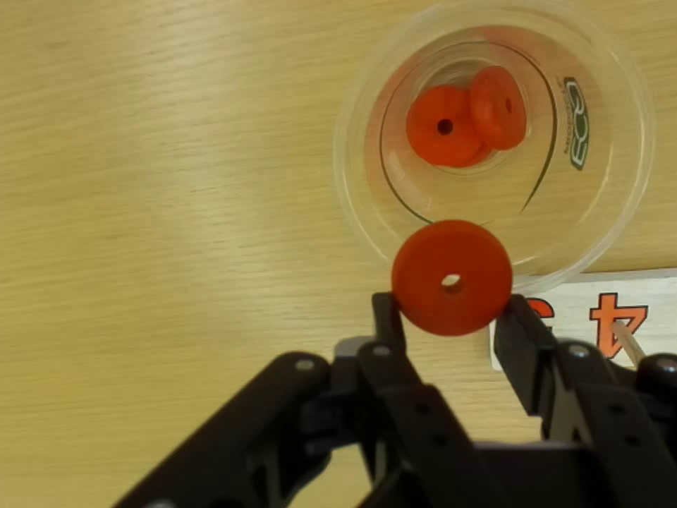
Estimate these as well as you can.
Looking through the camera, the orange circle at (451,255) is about fifteen centimetres away.
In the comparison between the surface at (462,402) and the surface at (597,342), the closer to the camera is the surface at (597,342).
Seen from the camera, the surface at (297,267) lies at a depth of thirty centimetres.
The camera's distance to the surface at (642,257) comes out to twenty-seven centimetres.
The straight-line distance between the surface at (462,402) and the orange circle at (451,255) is twenty centimetres.
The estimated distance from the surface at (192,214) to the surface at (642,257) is twenty-five centimetres.
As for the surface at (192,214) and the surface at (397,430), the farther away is the surface at (192,214).
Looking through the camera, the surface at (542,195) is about twenty-six centimetres away.
